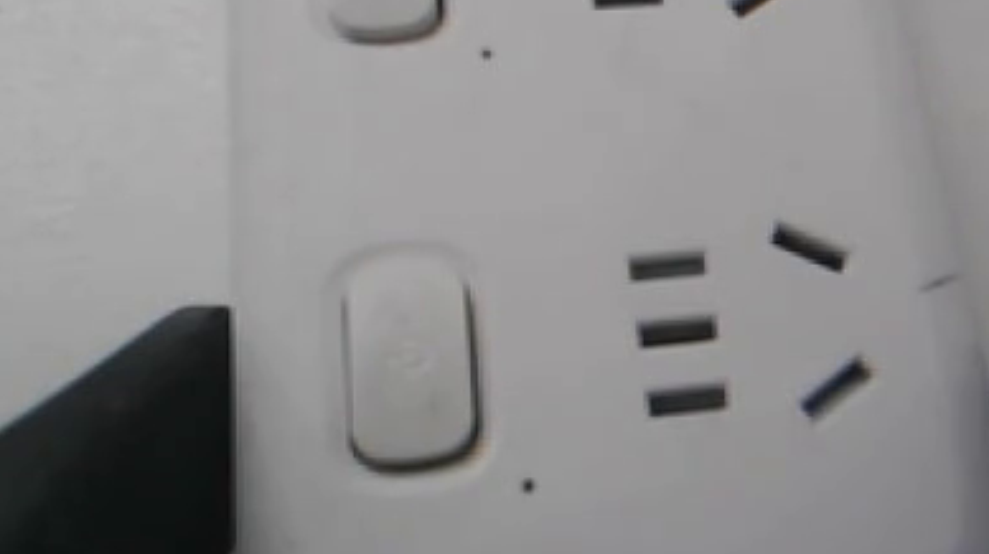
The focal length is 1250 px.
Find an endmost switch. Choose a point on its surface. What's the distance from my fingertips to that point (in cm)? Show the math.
Where the fingertips would meet: at (635, 449), depth ≈ 12.0 cm
Endmost switch: at (405, 301), depth ≈ 11.5 cm
Forward = object depth - fingertip depth = 11.5 - 12.0 = -0.5 cm
Right of the fingertips ≈ -2.1 cm
Down from the fingertips ≈ -1.5 cm
Distance = sqrt(forward^2 + right^2 + down^2) = sqrt((-0.5)^2 + (-2.1)^2 + (-1.5)^2) = 2.6 cm
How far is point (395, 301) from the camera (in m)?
0.115
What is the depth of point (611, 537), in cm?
10.9
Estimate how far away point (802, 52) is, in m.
0.129
